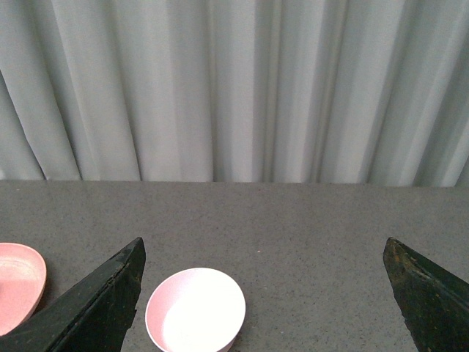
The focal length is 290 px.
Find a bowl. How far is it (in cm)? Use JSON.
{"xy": [196, 309], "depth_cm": 41.2}
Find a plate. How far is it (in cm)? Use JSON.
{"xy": [22, 264], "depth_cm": 47.1}
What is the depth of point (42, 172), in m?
0.698
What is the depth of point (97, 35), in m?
0.533
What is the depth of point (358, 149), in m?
0.671
